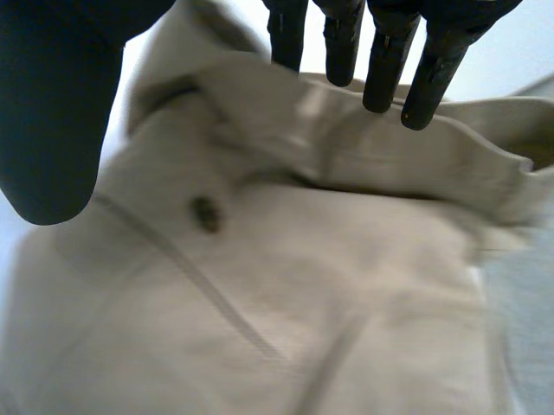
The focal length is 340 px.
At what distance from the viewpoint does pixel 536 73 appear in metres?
0.74

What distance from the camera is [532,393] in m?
0.56

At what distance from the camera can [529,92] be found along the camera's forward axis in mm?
776

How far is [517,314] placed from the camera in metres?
0.62

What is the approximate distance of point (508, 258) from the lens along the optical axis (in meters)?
0.67

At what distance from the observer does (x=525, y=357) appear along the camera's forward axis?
58.7 cm
